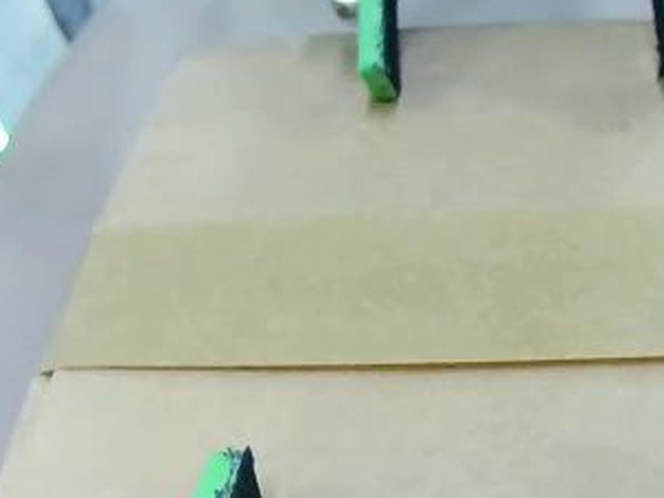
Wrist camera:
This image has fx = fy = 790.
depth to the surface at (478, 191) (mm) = 202
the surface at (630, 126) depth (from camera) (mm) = 215
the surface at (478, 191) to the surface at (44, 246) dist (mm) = 264
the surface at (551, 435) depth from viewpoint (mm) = 150
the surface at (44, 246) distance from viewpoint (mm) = 391
